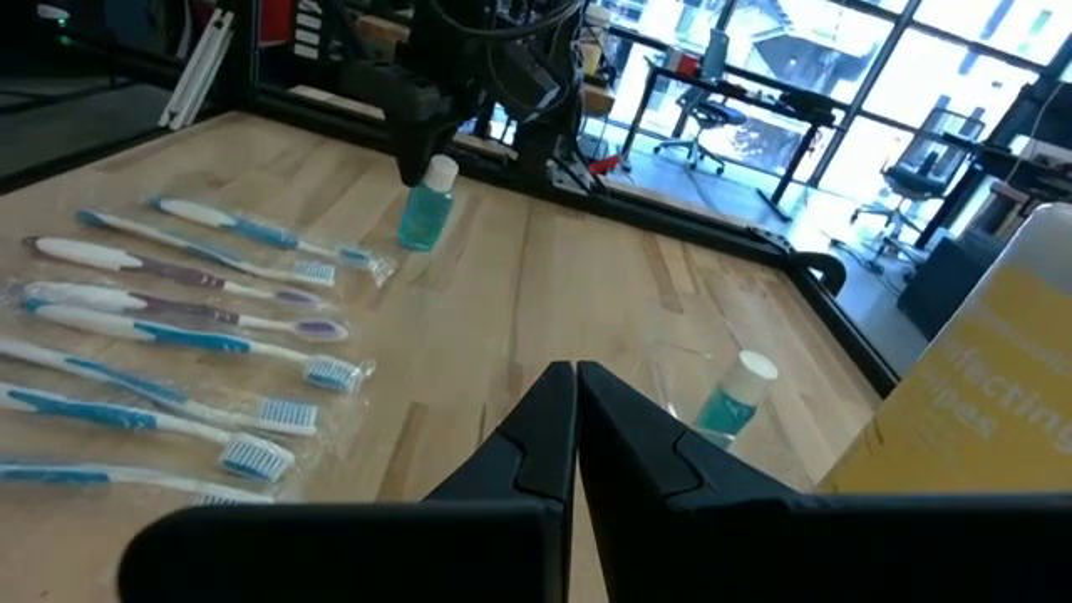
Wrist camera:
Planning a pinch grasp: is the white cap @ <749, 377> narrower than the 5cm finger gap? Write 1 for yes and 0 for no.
1

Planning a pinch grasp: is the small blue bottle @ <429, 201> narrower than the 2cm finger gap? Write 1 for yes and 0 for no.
0

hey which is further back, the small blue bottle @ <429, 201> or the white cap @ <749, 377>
The small blue bottle.

